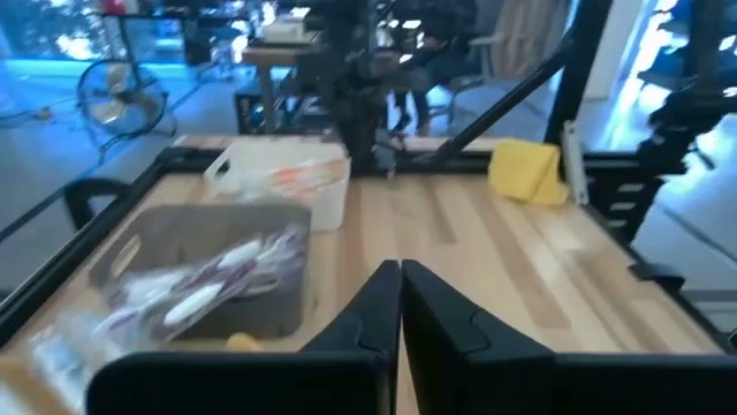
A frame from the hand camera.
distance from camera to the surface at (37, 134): 3.06 m
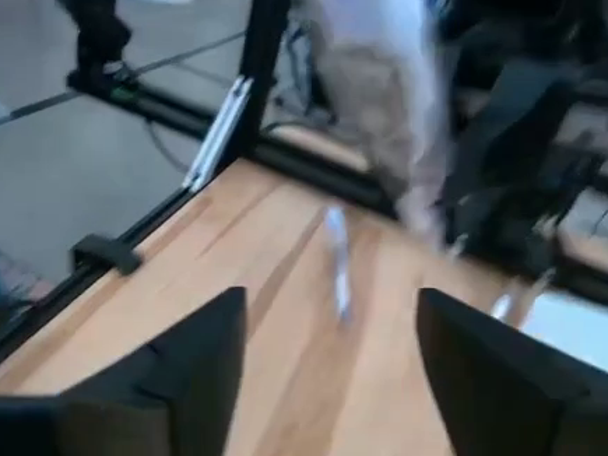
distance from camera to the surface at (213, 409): 0.08 m
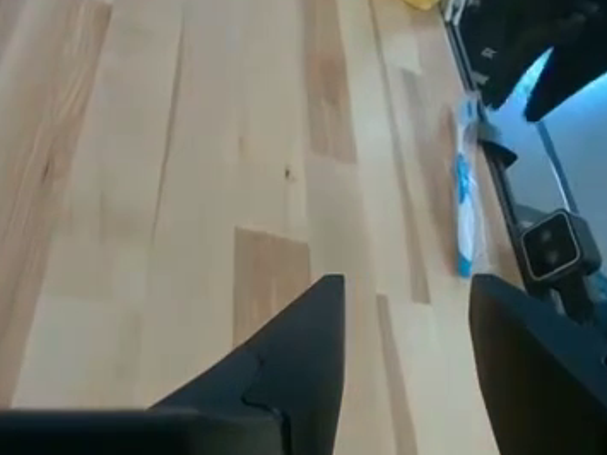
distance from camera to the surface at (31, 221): 0.27 m
